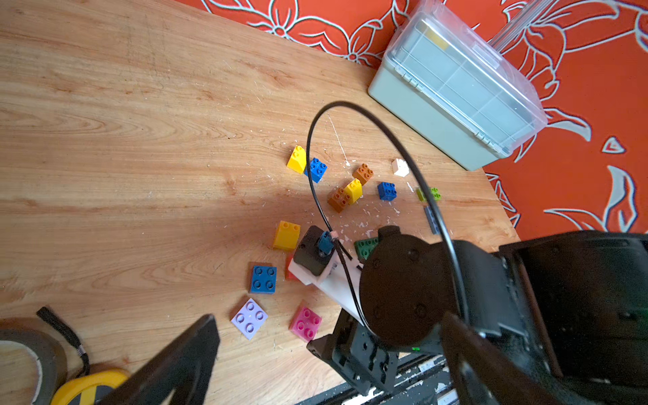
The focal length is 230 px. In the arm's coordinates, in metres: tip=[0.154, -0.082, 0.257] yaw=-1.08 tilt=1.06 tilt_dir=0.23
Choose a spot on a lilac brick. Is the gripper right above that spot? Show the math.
Lilac brick: at (250, 317)
Spot straight below the gripper: (247, 333)
Gap right in the image ≈ 0.001 m
Gap up in the image ≈ 0.017 m
Image right, in the arm's axes = (cos(yaw), sin(yaw)) = (cos(-1.08), sin(-1.08)) = (0.471, -0.882)
Image up, in the arm's axes = (-sin(yaw), cos(yaw)) = (0.882, 0.471)
Move = gap right × image right + gap up × image up = 0.001 × (0.471, -0.882) + 0.017 × (0.882, 0.471) = (0.015, 0.007) m
Goal = tip + move = (0.154, -0.082) + (0.015, 0.007) = (0.169, -0.075) m
Length of the move = √(0.015² + 0.007²) = 0.017 m
Lined up (within 0.02 m)? 0.017 < 0.02, so yes
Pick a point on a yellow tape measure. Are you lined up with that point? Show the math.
Yellow tape measure: at (82, 391)
Spot straight below the gripper: (247, 333)
Gap right in the image ≈ -0.134 m
Gap up in the image ≈ -0.043 m
Image right, in the arm's axes = (cos(yaw), sin(yaw)) = (cos(-1.08), sin(-1.08)) = (0.471, -0.882)
Image up, in the arm's axes = (-sin(yaw), cos(yaw)) = (0.882, 0.471)
Move = gap right × image right + gap up × image up = -0.134 × (0.471, -0.882) + (-0.043) × (0.882, 0.471) = (-0.101, 0.098) m
Goal = tip + move = (0.154, -0.082) + (-0.101, 0.098) = (0.053, 0.016) m
Length of the move = √((-0.101)² + 0.098²) = 0.141 m
Lined up (within 0.02 m)? 0.141 ≥ 0.02, so no
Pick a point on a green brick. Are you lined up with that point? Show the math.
Green brick: at (361, 246)
Spot straight below the gripper: (247, 333)
Gap right in the image ≈ 0.177 m
Gap up in the image ≈ 0.129 m
Image right, in the arm's axes = (cos(yaw), sin(yaw)) = (cos(-1.08), sin(-1.08)) = (0.471, -0.882)
Image up, in the arm's axes = (-sin(yaw), cos(yaw)) = (0.882, 0.471)
Move = gap right × image right + gap up × image up = 0.177 × (0.471, -0.882) + 0.129 × (0.882, 0.471) = (0.197, -0.095) m
Goal = tip + move = (0.154, -0.082) + (0.197, -0.095) = (0.351, -0.177) m
Length of the move = √(0.197² + (-0.095)²) = 0.219 m
Lined up (within 0.02 m)? 0.219 ≥ 0.02, so no
